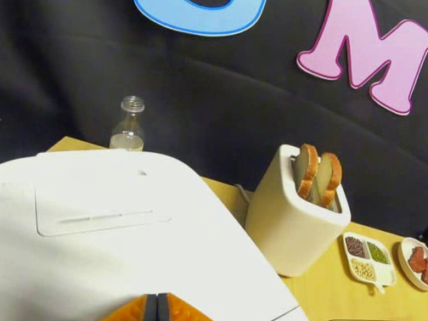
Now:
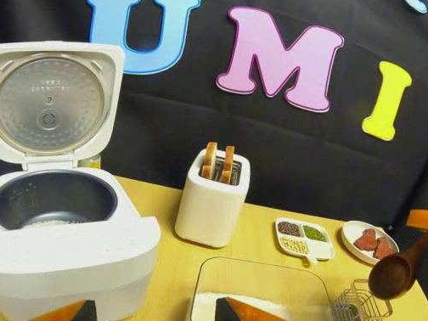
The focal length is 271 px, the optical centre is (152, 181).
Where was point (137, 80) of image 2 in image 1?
[197, 42]
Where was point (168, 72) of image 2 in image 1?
[238, 37]
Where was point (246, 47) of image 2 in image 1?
[338, 26]
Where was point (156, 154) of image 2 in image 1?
[206, 136]
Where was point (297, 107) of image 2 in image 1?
[380, 105]
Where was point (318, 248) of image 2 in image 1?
[382, 272]
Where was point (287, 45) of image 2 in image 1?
[381, 34]
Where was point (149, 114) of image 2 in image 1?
[207, 86]
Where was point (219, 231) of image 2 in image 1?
[305, 261]
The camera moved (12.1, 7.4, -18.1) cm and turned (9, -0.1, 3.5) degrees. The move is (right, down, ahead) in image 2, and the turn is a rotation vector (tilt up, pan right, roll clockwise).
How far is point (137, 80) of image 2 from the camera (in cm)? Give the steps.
In image 1: (197, 42)
Lens distortion: too large to triangulate
Depth: about 71.7 cm
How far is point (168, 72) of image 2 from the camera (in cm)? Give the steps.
In image 1: (238, 37)
Lens distortion: too large to triangulate
Depth: about 69.5 cm
